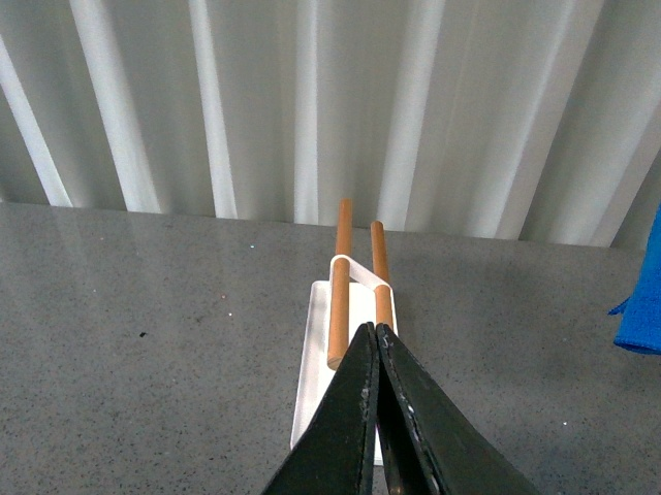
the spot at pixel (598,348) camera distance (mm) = 494
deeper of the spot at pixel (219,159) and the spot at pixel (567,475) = spot at pixel (219,159)
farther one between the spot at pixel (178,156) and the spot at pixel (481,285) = spot at pixel (178,156)
